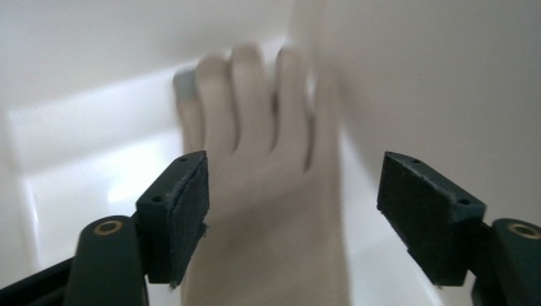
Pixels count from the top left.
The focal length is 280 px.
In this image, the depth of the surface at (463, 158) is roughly 20.1 centimeters.
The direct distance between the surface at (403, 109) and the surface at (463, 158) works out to 5.7 centimeters.
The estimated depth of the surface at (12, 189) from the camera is 16.8 centimeters.
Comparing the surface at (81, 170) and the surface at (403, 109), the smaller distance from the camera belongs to the surface at (81, 170).
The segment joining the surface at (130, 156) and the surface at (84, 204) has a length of 4.0 centimeters.
